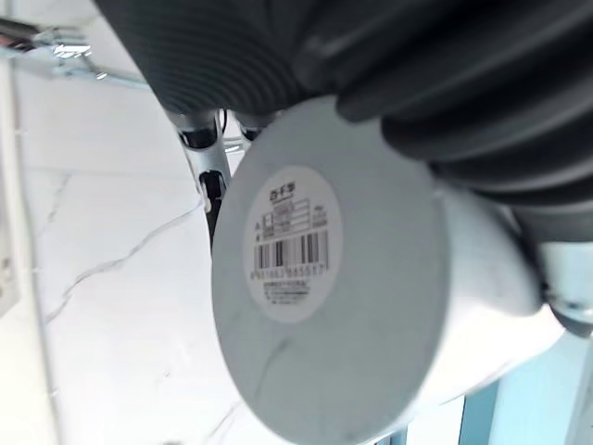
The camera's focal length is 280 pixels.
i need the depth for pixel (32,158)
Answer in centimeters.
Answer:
around 41.7 cm
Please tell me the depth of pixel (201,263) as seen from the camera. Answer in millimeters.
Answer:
around 570 mm
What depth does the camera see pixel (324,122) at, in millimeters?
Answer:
around 79 mm
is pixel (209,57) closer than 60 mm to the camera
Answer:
no
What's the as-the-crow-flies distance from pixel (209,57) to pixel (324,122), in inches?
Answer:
around 1.3 in
